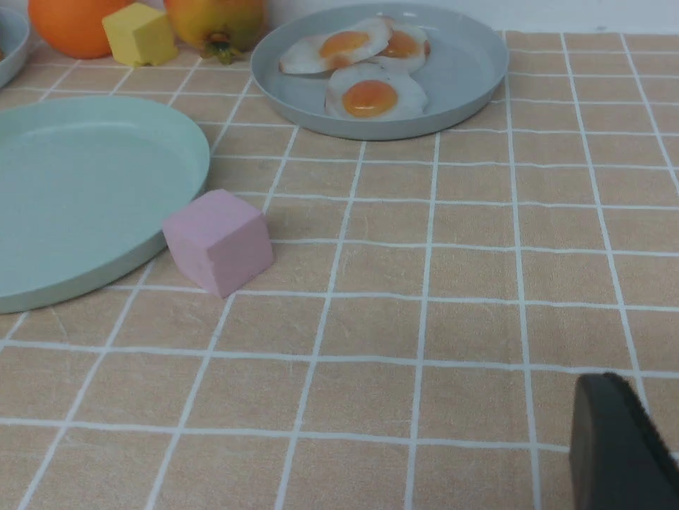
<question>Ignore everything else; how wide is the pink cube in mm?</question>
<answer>53</answer>
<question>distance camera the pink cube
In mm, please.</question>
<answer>301</answer>
